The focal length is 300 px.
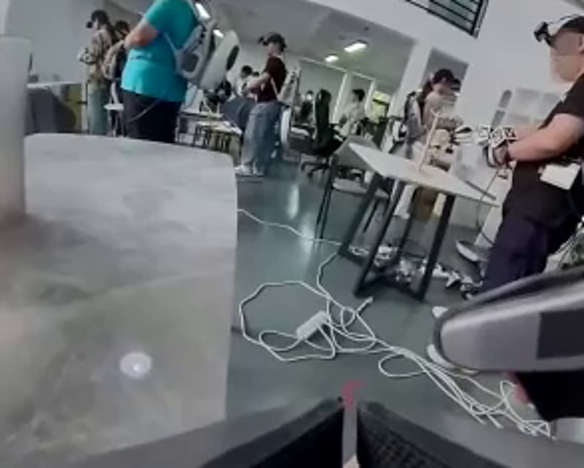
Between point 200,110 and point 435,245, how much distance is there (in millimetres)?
3906

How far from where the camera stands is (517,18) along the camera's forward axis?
294.4cm

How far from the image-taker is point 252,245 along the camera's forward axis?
1.960 meters

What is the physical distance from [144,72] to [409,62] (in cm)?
414.5

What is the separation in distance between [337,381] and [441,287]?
122.7cm

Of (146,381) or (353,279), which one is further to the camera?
(353,279)

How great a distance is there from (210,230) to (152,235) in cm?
8.3

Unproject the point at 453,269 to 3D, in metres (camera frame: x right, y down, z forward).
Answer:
(1.253, 0.275, 2.113)

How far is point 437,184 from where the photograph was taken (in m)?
1.315

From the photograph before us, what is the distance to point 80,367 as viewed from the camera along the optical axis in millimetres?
206

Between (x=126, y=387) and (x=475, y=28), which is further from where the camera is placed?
(x=475, y=28)

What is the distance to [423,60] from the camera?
4.209 meters

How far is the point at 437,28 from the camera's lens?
12.999ft

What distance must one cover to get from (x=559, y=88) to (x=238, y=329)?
387.6 centimetres

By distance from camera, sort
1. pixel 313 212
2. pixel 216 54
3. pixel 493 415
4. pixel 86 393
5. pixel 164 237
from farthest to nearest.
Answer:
pixel 313 212 > pixel 216 54 > pixel 493 415 > pixel 164 237 > pixel 86 393

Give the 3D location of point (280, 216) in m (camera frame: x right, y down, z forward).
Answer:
(-0.101, -0.150, 2.518)

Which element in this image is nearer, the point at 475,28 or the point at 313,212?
the point at 313,212

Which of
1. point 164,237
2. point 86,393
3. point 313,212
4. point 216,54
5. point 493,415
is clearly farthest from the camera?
point 313,212

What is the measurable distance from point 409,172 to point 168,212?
1.211m

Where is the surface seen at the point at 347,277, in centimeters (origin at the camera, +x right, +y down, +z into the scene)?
(34.0, 27.2, 181.8)

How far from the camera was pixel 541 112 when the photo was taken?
8.532 feet

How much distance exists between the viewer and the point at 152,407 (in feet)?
0.625

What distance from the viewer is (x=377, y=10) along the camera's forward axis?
3.806 m
